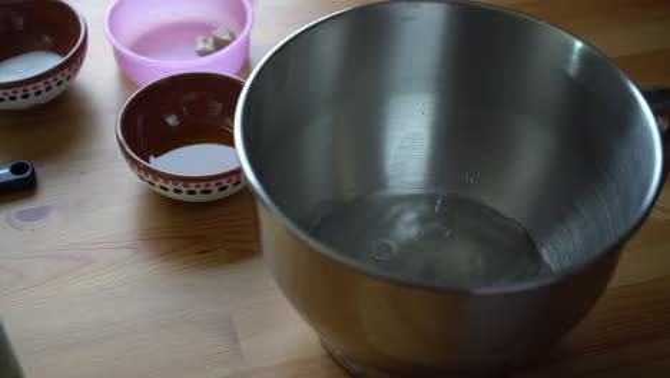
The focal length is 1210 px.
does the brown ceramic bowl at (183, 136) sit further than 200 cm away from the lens No.
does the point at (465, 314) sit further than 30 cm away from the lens Yes.
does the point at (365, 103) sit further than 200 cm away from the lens No.
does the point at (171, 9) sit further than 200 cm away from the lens No.
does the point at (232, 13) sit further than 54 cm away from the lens Yes.
